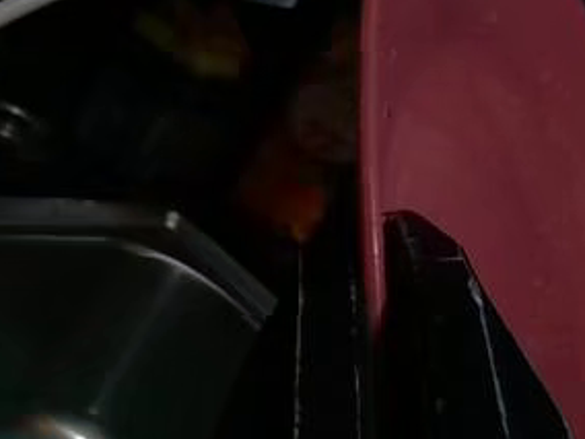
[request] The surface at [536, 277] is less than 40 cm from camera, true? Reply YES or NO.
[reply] YES.
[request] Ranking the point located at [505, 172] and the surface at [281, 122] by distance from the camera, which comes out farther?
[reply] The surface at [281, 122].
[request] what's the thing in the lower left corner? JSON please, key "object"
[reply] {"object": "dark, glossy, see-through-looking piece with a shiny angled rim"}
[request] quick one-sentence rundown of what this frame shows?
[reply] A dark, blurry close-up with a big pinkish-red surface on the right, a black angular part in front of it, a dark glossy piece at lower left, and some out-of-focus orange and yellow in the background.
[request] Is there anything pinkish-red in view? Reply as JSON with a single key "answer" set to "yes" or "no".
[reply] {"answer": "yes"}
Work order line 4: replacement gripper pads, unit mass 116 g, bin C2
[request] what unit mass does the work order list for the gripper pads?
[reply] The listed unit mass is 116 g.
